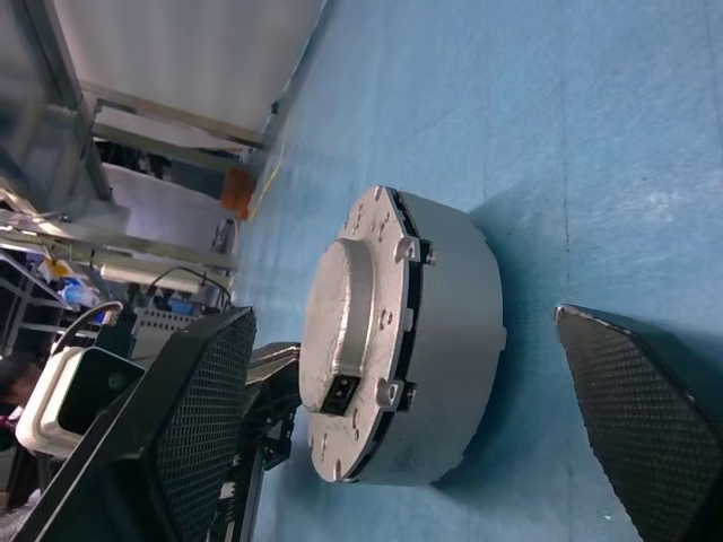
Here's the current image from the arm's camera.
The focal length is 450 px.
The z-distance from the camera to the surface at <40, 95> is 777 millimetres.
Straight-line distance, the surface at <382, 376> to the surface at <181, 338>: 47 millimetres.
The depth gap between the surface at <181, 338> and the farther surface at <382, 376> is 26 millimetres.
